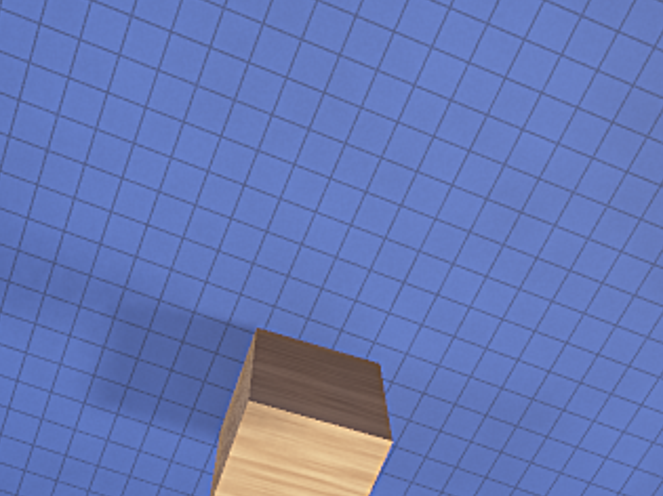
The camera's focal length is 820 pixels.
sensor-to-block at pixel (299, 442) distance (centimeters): 17
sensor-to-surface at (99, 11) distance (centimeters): 17
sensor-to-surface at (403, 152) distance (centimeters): 18
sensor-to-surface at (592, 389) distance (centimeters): 20
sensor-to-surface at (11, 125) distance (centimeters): 17
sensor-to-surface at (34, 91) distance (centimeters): 17
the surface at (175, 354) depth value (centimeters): 20
